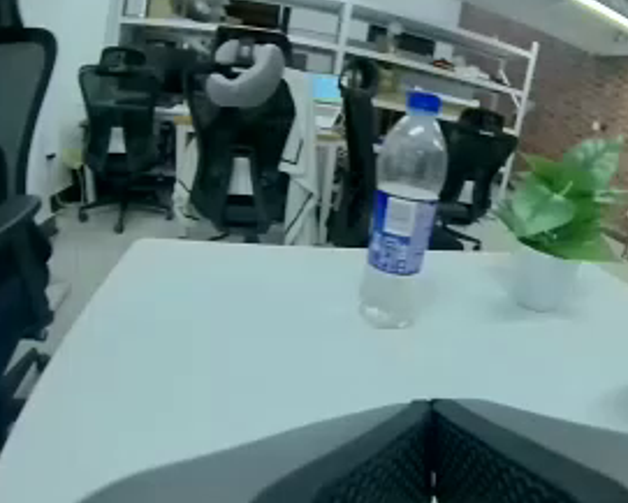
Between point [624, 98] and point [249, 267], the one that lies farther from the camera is point [624, 98].
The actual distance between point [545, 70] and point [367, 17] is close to 3.59 m.
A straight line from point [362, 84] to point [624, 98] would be 4.42 m long.
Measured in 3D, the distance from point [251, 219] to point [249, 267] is 1.13 m.
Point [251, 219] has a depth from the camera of 1.56 m.
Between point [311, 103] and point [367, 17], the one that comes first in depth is point [311, 103].
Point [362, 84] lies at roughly 1.30 m from the camera.
